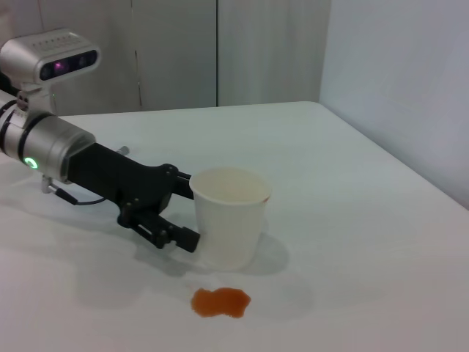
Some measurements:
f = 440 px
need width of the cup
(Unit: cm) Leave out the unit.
6
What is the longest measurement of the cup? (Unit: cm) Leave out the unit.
10
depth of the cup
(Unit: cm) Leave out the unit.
43
